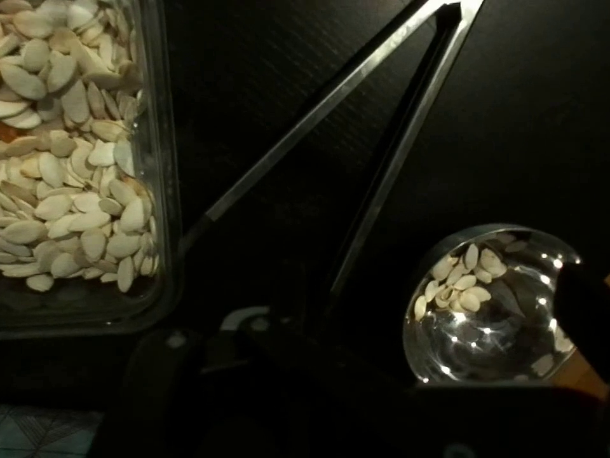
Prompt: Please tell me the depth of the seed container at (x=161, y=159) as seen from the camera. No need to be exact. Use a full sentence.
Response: In this image, the depth of the seed container at (x=161, y=159) is roughly 23 cm.

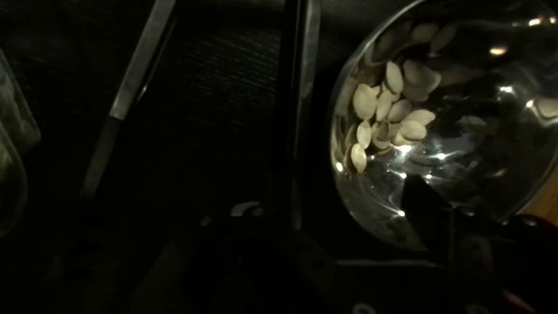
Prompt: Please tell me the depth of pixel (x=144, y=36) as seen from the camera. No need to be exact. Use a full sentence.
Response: In this image, the depth of pixel (x=144, y=36) is roughly 17 cm.

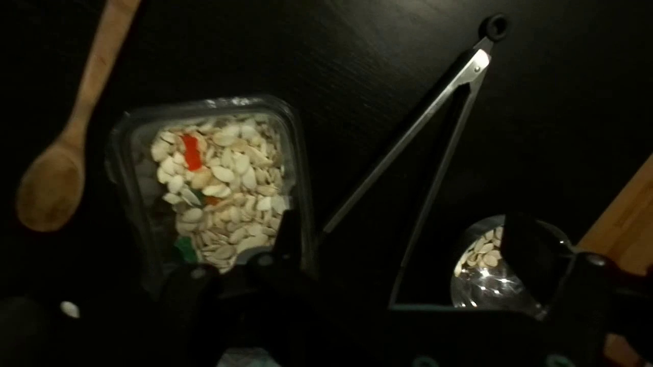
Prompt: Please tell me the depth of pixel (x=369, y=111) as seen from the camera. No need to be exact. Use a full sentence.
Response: In this image, the depth of pixel (x=369, y=111) is roughly 36 cm.

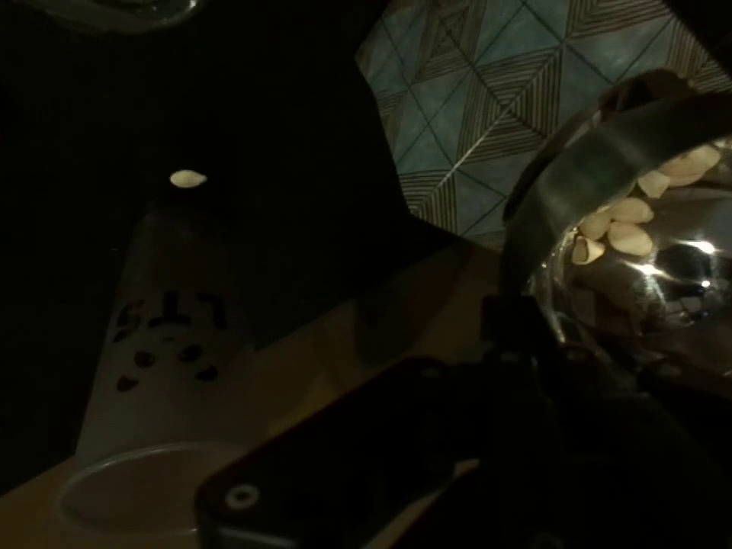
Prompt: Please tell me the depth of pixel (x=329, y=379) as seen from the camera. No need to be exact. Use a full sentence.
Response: In this image, the depth of pixel (x=329, y=379) is roughly 44 cm.

